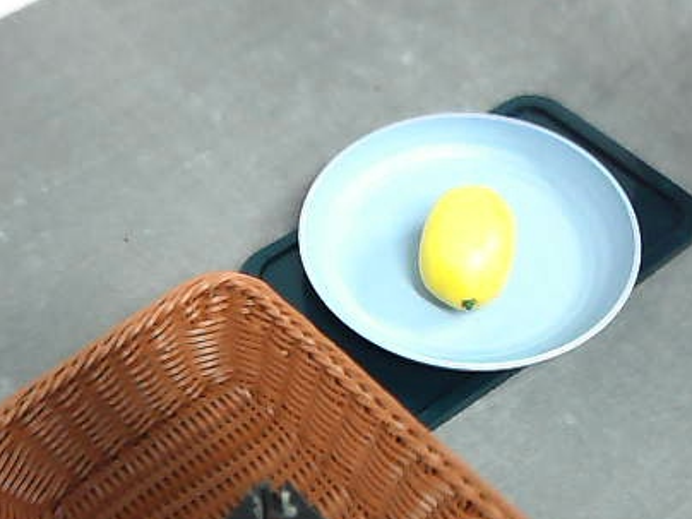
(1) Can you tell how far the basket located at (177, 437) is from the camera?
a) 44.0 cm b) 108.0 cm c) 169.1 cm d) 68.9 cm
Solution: a)
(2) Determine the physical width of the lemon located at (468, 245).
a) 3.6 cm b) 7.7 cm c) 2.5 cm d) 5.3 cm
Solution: d)
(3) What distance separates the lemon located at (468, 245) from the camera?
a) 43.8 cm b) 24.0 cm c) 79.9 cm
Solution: a)
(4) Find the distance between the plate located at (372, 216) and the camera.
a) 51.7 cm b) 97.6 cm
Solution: a)
